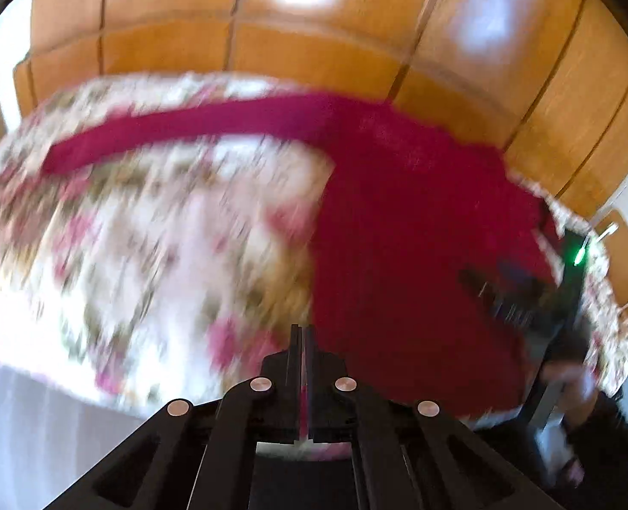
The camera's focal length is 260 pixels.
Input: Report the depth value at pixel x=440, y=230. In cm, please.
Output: Approximately 28.7 cm.
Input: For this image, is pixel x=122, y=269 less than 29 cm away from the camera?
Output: Yes.
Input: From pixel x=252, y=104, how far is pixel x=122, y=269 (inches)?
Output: Approximately 11.9 in.
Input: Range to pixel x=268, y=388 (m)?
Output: Approximately 0.073 m.
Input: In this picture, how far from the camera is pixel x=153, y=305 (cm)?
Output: Approximately 15.7 cm.
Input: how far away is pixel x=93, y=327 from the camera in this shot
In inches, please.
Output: Approximately 5.2 in.
